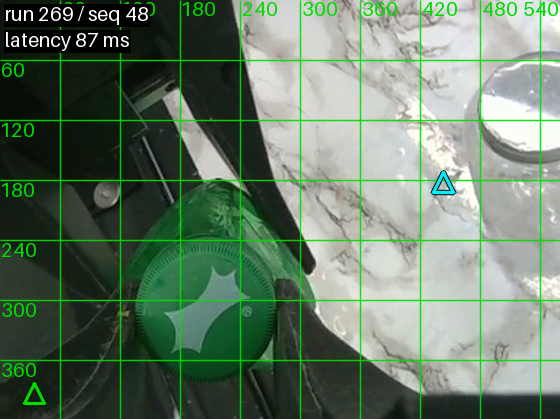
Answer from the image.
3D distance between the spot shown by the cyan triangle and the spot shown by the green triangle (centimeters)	37
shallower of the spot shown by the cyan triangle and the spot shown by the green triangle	spot shown by the green triangle
